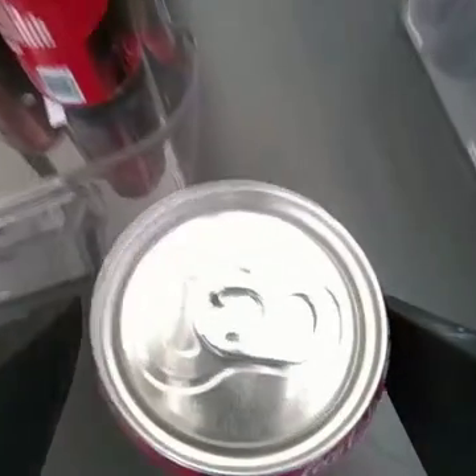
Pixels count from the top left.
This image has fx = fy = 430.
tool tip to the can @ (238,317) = 25 mm
